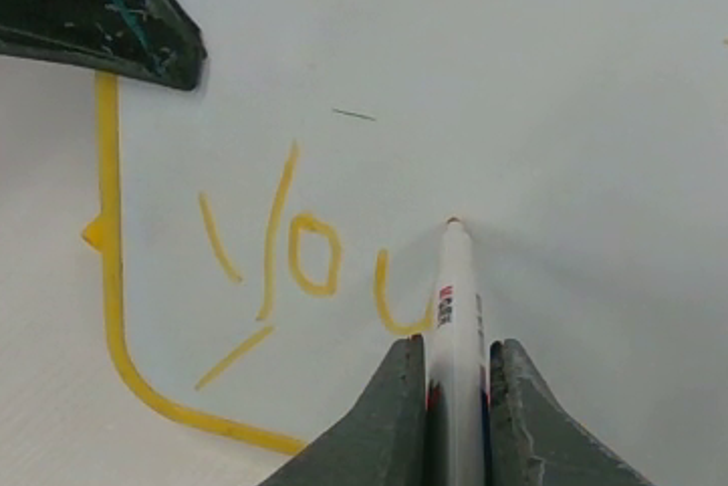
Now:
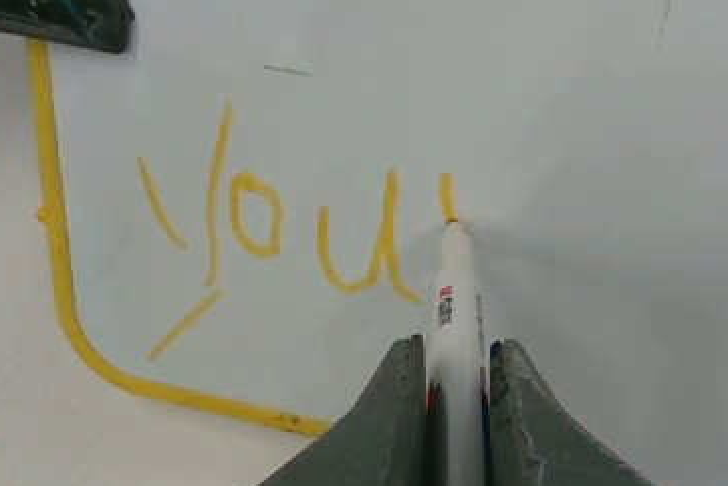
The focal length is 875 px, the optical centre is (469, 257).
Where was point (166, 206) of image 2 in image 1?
[223, 241]
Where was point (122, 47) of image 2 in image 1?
[192, 84]
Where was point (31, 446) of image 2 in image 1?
[69, 468]
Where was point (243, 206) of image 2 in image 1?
[302, 245]
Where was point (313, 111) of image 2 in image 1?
[379, 157]
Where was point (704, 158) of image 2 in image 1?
out of view
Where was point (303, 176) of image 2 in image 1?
[364, 219]
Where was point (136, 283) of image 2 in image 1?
[187, 314]
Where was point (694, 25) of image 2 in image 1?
out of view
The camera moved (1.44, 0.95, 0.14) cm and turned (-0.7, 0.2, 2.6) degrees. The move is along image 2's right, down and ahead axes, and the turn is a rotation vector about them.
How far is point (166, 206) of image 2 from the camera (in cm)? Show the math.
Same point in image 1: (223, 241)
Lens distortion: small
With the camera's turn undone = (223, 241) rotated by (0.7, -0.2, -2.6) degrees = (219, 242)
Disparity in x = 219 - 166 = 53 px
Pixels from centre = 219 - 469 = -250 px
Depth = (focal length * move right - pixels from centre * move ahead) / disparity = (875 * 1.44 - (-250) * 0.14) / 53 = (1260 - (-35)) / 53 = 1295 / 53 = 24.4 cm
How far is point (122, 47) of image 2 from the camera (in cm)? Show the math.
Same point in image 1: (192, 84)
Lens distortion: small
With the camera's turn undone = (192, 84) rotated by (0.7, -0.2, -2.6) degrees = (180, 86)
Disparity in x = 180 - 122 = 58 px
Pixels from centre = 180 - 469 = -289 px
Depth = (focal length * move right - pixels from centre * move ahead) / disparity = (875 * 1.44 - (-289) * 0.14) / 58 = (1260 - (-40.46)) / 58 = 1300.46 / 58 = 22.4 cm
